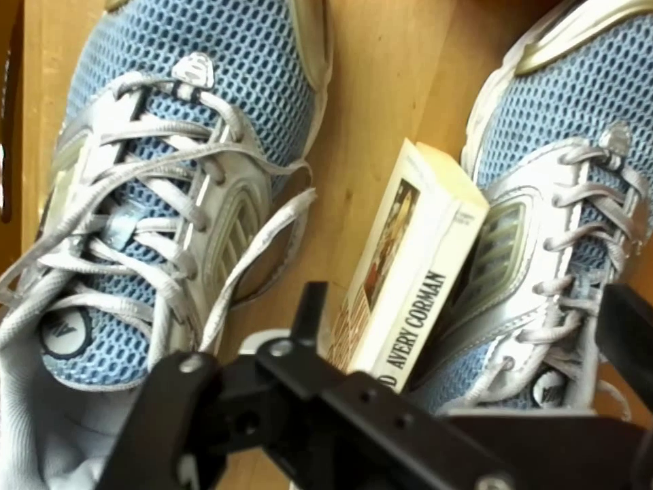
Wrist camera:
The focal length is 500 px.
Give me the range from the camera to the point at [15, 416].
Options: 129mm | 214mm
214mm
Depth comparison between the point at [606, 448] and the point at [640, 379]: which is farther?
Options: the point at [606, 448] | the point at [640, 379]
the point at [640, 379]
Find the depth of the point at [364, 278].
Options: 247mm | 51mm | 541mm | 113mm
247mm
